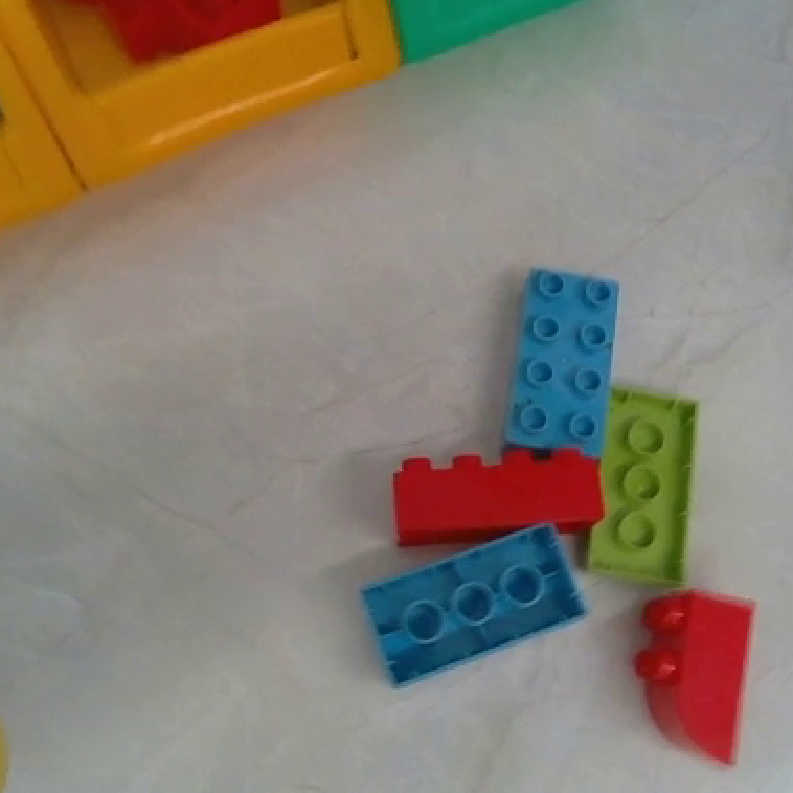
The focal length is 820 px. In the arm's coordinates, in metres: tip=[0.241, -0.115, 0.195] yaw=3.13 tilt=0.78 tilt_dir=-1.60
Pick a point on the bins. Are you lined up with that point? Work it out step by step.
Bins: at (218, 93)
Spot straight below the gripper: (397, 708)
Error right in the image ≈ -0.061 m
Error up in the image ≈ 0.198 m
Image right, in the arm's axes = (cos(yaw), sin(yaw)) = (cos(3.13), sin(3.13)) = (-1.000, 0.012)
Image up, in the arm's axes = (-sin(yaw), cos(yaw)) = (-0.012, -1.000)
Move = error right × image right + error up × image up = -0.061 × (-1.000, 0.012) + 0.198 × (-0.012, -1.000) = (0.059, -0.199) m
Goal = tip + move = (0.241, -0.115) + (0.059, -0.199) = (0.300, -0.314) m
Length of the move = √(0.059² + (-0.199)²) = 0.208 m
Lined up (within 0.02 m)? 0.208 ≥ 0.02, so no
